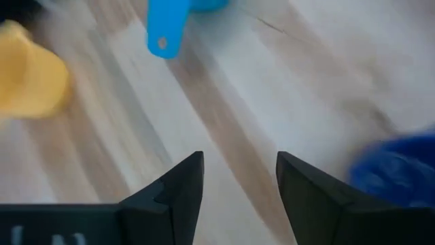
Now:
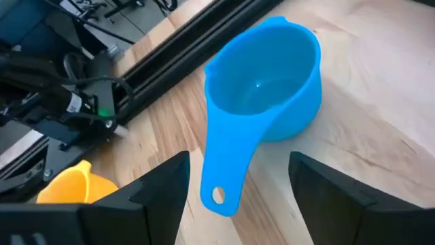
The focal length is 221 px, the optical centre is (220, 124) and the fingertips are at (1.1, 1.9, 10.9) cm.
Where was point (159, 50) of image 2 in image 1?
out of view
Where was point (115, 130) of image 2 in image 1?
[41, 2]
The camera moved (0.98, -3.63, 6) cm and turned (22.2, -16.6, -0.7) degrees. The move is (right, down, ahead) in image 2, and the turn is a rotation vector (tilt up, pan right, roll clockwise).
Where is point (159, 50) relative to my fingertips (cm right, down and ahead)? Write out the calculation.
Same point in image 1: out of view, so can't triangulate
Depth ≈ 31.1 cm
Right of the camera = (x − centre x) × depth / focal length = (159 − 220) × 31.1 / 221 = -8.6 cm
Down from the camera = (y − centre y) × depth / focal length = (50 − 124) × 31.1 / 221 = -10.4 cm
Offset = (right, down, depth) − fingertips = (-8.6, -10.4, 31.1) − (1.1, 1.9, 10.9) = (-9.7, -12.3, 20.2) cm
Between the fingers? no
